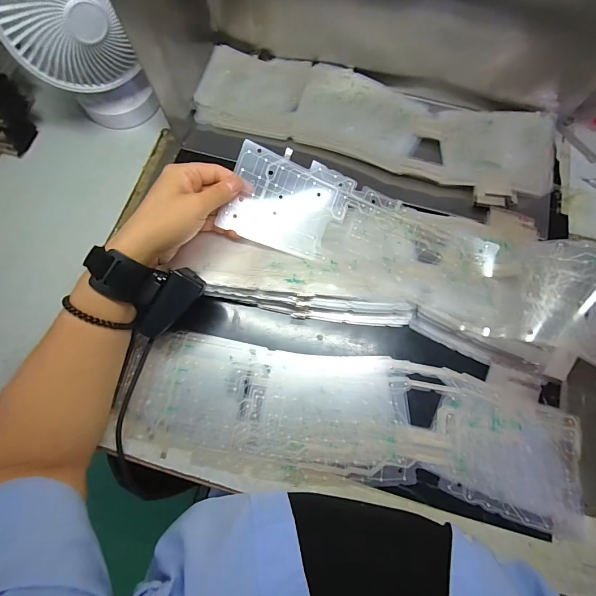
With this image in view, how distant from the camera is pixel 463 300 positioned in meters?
0.339

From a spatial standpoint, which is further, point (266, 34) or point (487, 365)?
point (266, 34)

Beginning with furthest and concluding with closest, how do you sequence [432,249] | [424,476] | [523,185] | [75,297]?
[523,185], [432,249], [424,476], [75,297]

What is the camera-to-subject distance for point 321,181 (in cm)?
34.6

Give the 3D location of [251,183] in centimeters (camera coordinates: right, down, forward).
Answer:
(-4.8, -11.7, 33.3)

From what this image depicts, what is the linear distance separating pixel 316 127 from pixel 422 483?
424 millimetres

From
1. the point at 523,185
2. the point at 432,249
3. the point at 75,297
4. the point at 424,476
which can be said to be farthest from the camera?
the point at 523,185

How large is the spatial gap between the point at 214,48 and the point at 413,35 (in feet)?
0.845

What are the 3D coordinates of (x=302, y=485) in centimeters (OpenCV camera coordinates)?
(0.4, 18.0, 31.3)

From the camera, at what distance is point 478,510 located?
31.0 cm

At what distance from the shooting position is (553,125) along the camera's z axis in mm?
417

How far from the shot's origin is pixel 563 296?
0.283 metres

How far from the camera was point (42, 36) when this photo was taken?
30.5 centimetres

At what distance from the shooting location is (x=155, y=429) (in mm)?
328

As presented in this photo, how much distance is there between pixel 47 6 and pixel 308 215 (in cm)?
29.7

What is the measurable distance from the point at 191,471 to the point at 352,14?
1.756 ft

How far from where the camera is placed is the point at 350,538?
15.99 inches

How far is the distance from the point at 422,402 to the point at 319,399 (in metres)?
0.106

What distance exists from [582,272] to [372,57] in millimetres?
358

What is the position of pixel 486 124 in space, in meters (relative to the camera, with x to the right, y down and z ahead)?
(0.246, -0.226, 0.426)

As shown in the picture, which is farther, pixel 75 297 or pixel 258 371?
pixel 258 371

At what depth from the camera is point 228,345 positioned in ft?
1.145

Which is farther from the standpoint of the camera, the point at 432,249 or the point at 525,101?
the point at 525,101
